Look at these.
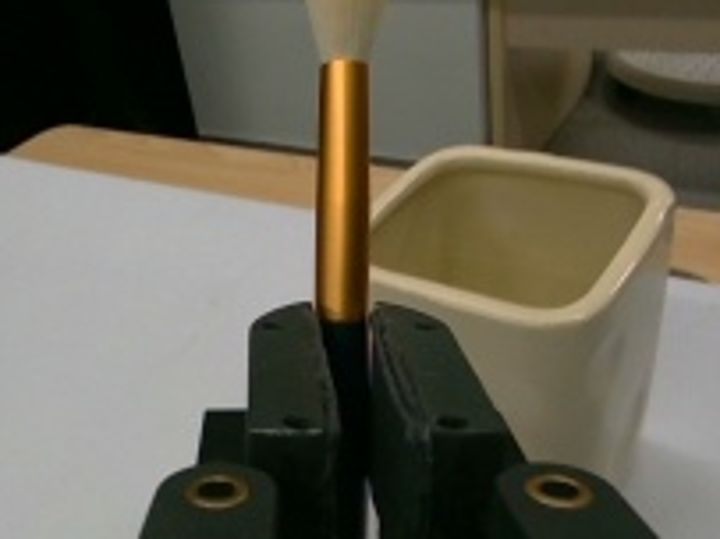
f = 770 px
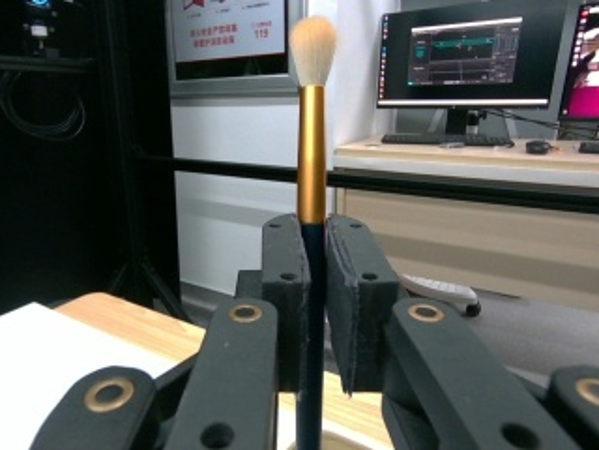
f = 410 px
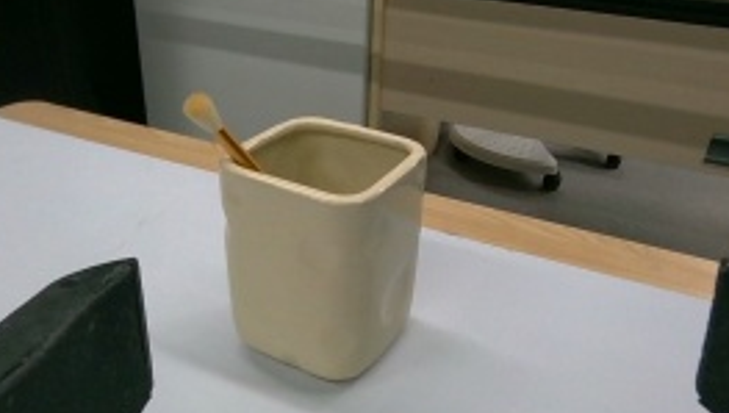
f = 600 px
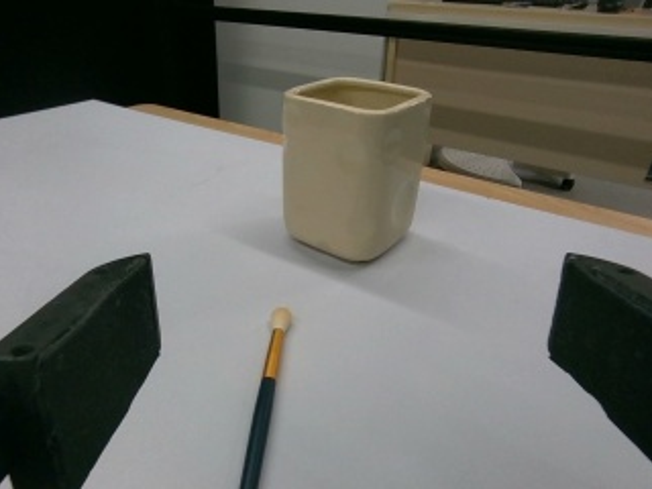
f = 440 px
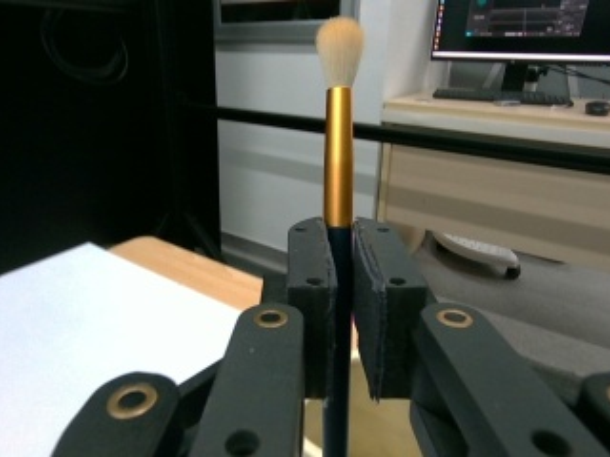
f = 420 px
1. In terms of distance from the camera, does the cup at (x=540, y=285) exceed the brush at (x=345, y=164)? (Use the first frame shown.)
yes
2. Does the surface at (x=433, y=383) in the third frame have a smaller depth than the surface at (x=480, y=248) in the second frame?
yes
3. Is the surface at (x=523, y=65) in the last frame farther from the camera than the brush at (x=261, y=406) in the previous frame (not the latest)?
yes
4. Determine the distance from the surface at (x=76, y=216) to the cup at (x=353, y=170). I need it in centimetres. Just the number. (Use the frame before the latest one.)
23.5
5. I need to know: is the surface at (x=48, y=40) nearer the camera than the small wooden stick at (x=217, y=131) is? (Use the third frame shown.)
no
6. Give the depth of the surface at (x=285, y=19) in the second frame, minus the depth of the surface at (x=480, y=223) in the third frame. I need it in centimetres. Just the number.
84.1
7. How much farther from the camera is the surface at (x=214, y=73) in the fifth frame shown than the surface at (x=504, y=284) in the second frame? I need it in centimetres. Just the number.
36.9
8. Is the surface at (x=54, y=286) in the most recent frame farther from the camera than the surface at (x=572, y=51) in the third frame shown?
no
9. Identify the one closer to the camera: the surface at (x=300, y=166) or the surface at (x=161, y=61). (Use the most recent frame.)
surface at (x=161, y=61)
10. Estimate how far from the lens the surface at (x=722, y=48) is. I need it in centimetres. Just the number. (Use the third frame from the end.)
119.8
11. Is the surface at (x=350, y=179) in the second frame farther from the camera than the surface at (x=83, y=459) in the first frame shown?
yes
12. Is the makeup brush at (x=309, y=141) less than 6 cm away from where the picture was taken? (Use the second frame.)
no
